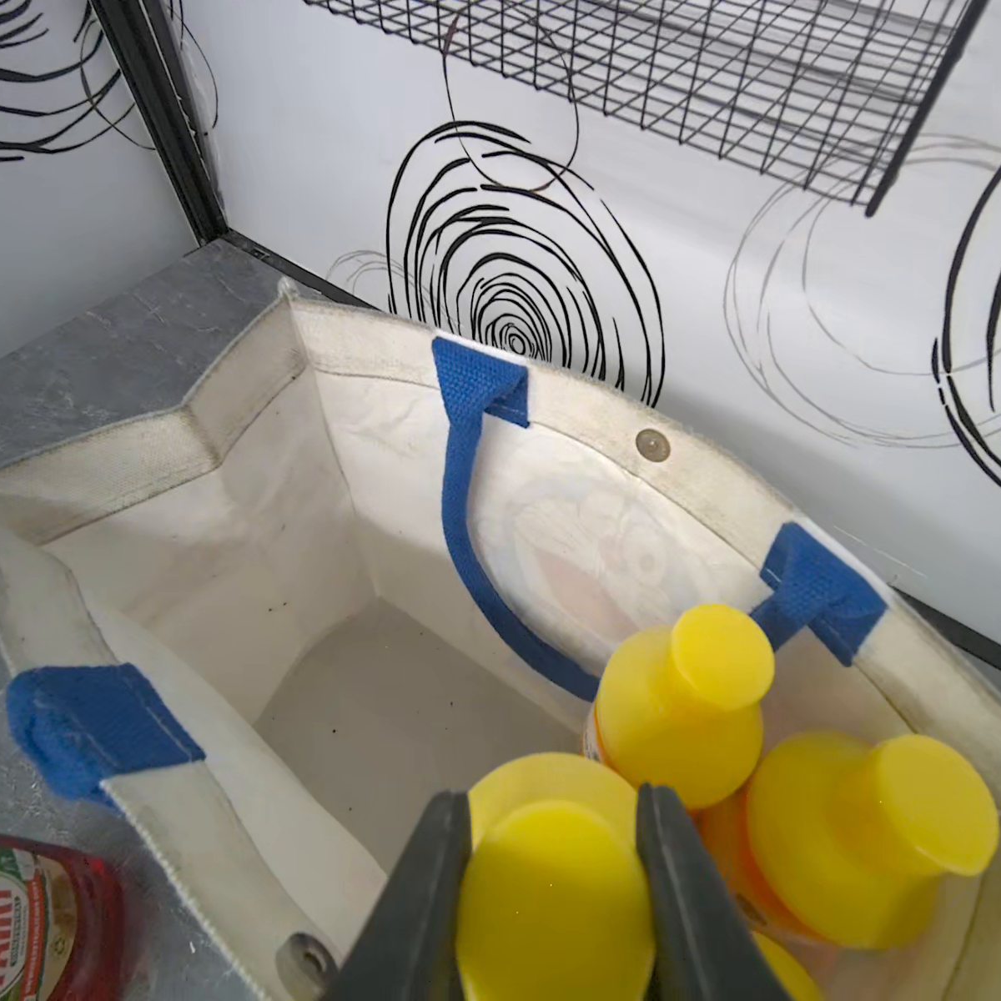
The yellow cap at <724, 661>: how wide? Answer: Approx. 2.8 cm.
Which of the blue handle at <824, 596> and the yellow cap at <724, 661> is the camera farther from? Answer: The blue handle.
